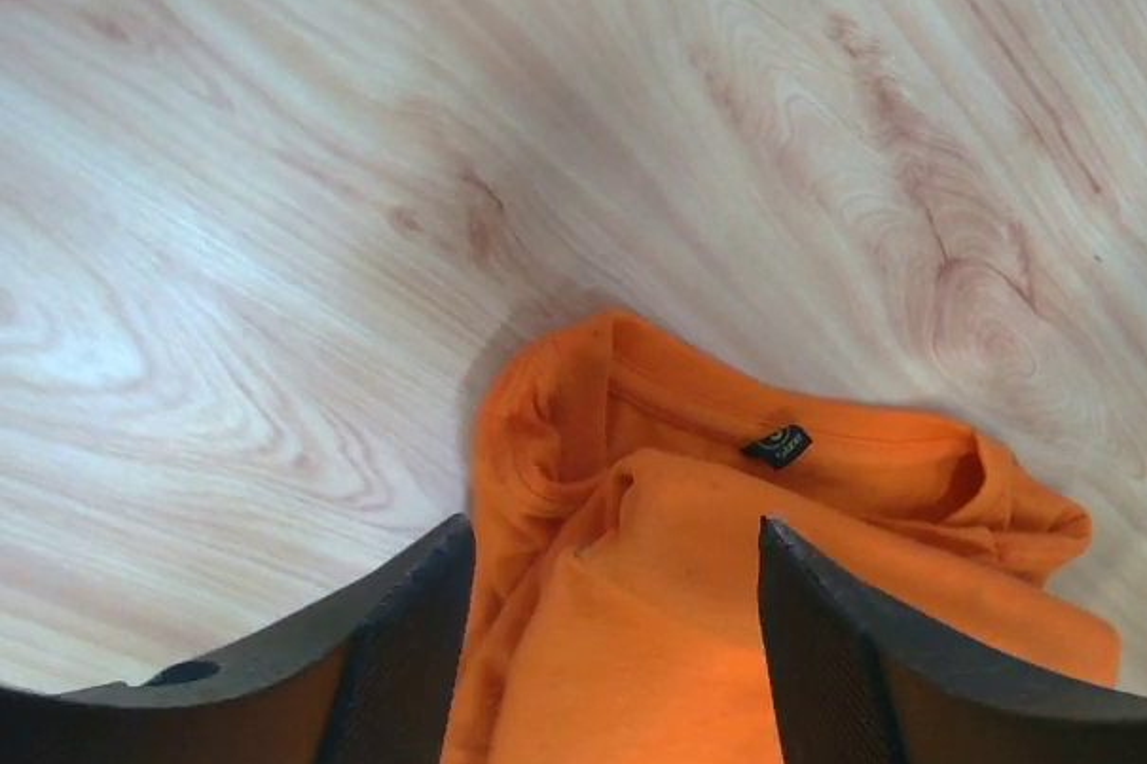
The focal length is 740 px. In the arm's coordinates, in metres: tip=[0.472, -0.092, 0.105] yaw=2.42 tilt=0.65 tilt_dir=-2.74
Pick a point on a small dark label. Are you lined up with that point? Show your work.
Small dark label: pixel (785, 444)
Going straight down, the gripper lands at: (544, 453)
Error right in the picture: about 0.083 m
Error up in the picture: about -0.007 m
Picture right, in the arm's axes = (cos(yaw), sin(yaw)) = (cos(2.42), sin(2.42)) = (-0.751, 0.661)
Picture up, in the arm's axes = (-sin(yaw), cos(yaw)) = (-0.661, -0.751)
Move = error right * picture right + error up * picture up = 0.083 * (-0.751, 0.661) + (-0.007) * (-0.661, -0.751) = (-0.058, 0.060) m
Goal = tip + move = (0.472, -0.092) + (-0.058, 0.060) = (0.414, -0.032) m
Distance to move = sqrt((-0.058)^2 + 0.060^2) = 0.083 m
Lined up (within 0.02 m)? 0.083 >= 0.02, so no
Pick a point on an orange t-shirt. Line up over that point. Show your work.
Orange t-shirt: pixel (613, 759)
Going straight down, the gripper lands at: (544, 453)
Error right in the picture: about 0.021 m
Error up in the picture: about -0.109 m
Picture right, in the arm's axes = (cos(yaw), sin(yaw)) = (cos(2.42), sin(2.42)) = (-0.751, 0.661)
Picture up, in the arm's axes = (-sin(yaw), cos(yaw)) = (-0.661, -0.751)
Move = error right * picture right + error up * picture up = 0.021 * (-0.751, 0.661) + (-0.109) * (-0.661, -0.751) = (0.056, 0.096) m
Goal = tip + move = (0.472, -0.092) + (0.056, 0.096) = (0.528, 0.004) m
Distance to move = sqrt(0.056^2 + 0.096^2) = 0.111 m
Lined up to begin with (within 0.02 m)? 0.111 >= 0.02, so no
